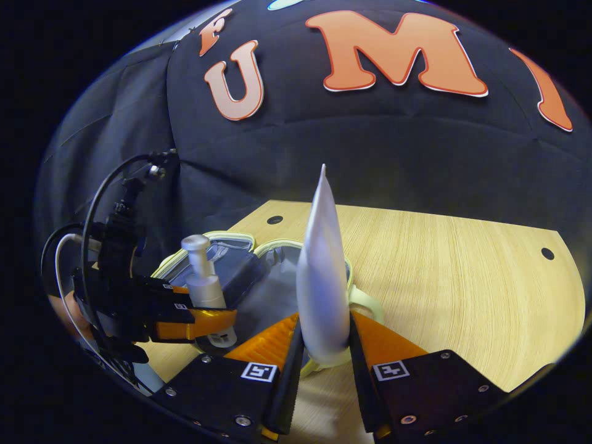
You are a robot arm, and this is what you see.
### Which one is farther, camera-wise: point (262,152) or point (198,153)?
point (198,153)

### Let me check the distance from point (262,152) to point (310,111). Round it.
0.22 meters

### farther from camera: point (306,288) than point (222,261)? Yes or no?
no

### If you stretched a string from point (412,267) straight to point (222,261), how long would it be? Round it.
0.41 meters

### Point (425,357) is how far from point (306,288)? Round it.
0.08 meters

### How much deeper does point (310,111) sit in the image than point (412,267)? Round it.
0.09 meters

